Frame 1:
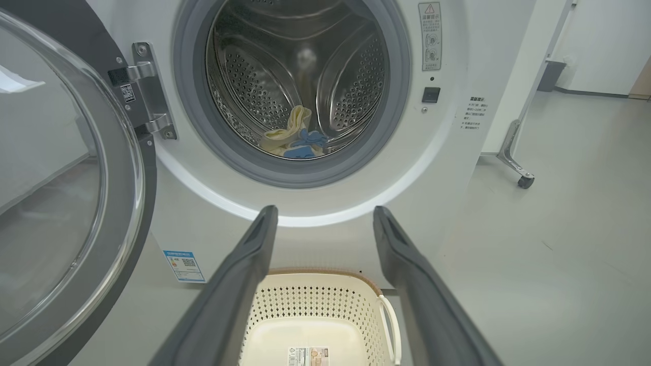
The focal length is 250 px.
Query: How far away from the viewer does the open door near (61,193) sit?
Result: The depth is 23.8 centimeters.
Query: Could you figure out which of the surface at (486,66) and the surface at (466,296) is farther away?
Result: That would be the surface at (466,296).
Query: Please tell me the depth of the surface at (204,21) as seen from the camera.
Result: 31.2 centimeters from the camera.
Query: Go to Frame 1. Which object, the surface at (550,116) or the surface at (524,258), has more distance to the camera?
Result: The surface at (550,116) is the more distant one.
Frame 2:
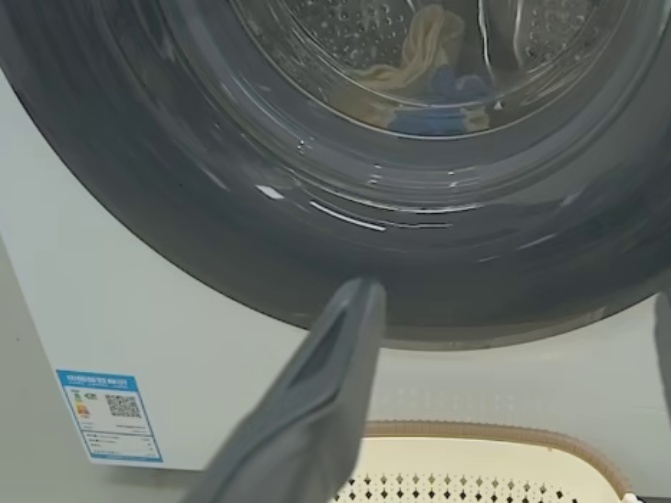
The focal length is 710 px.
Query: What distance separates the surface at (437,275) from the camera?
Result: Close to 46.3 centimeters.
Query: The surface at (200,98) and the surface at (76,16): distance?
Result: Somewhere around 8.1 centimeters.
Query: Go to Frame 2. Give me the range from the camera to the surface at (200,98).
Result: Roughly 47.3 centimeters.
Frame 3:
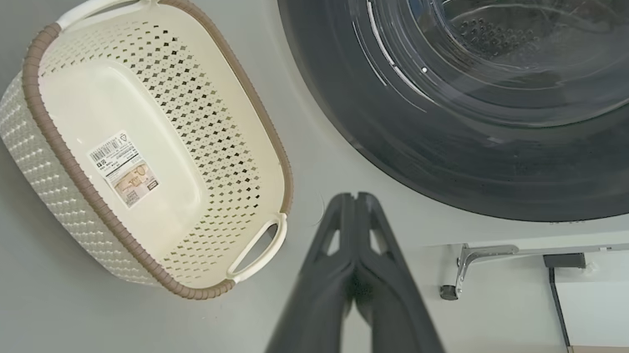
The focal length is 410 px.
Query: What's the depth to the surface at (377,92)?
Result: The camera is 44.2 centimeters from the surface at (377,92).
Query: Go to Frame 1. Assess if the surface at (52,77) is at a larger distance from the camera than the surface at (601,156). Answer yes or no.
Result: No
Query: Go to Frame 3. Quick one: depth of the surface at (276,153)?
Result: Looks like 54.2 centimeters.
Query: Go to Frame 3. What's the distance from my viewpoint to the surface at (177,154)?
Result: It's about 58.0 centimeters away.
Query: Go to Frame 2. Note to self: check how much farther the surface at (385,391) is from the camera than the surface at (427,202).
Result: The gap is 10.6 centimeters.
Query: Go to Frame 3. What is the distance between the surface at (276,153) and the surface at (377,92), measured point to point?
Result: I get 16.8 centimeters.
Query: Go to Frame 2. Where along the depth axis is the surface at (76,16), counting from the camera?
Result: 43.3 centimeters.
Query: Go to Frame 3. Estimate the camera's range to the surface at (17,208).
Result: About 43.4 centimeters from the camera.
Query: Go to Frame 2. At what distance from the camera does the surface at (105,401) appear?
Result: Depth: 66.3 centimeters.
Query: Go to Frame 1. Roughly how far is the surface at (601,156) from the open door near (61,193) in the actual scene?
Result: 212.5 centimeters or so.
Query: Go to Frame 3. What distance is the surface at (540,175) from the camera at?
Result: Looks like 40.2 centimeters.
